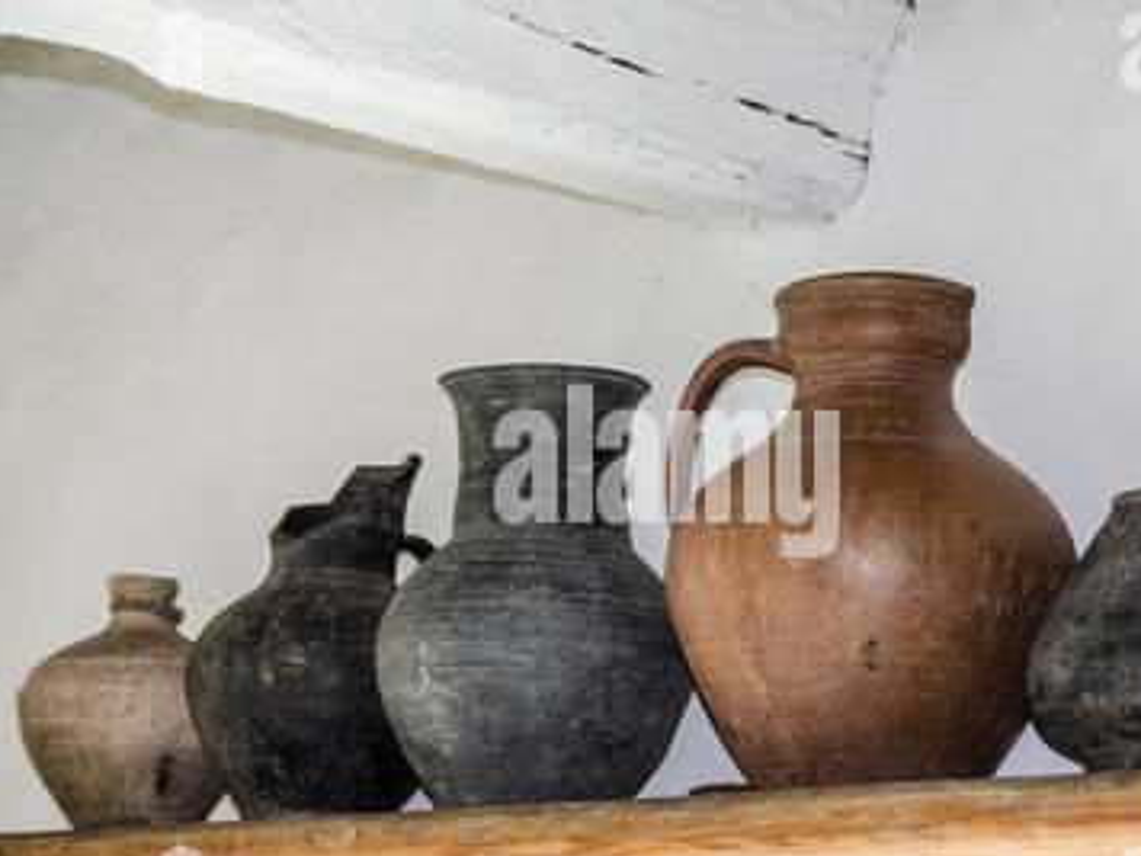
Q: Can you estimate how wide the black clay jug at (x=536, y=607) actually is in centimeters? Leave out the unit.
A: 18
Q: How wide must the gripper open to fit around the large brown clay jug at (x=886, y=569) in centimeters? Leave out the unit.
A: 26
Q: In the real world, how long is the jug handle at (x=703, y=402) in centimeters? Leave out the unit.
A: 13
Q: Which is greater in size, the black clay jug at (x=536, y=607) or the jug rim at (x=546, y=373)?
A: black clay jug
Q: Can you tell how far the jug rim at (x=546, y=373) is from the camera in centimeters? Leave out the unit.
A: 224
Q: What depth would a depth sensor at the camera report for the black clay jug at (x=536, y=607) in centimeters? Leave out the unit.
A: 215
Q: Depth to the large brown clay jug at (x=886, y=569), please. Report lengths in centimeters. Leave out the unit.
A: 201
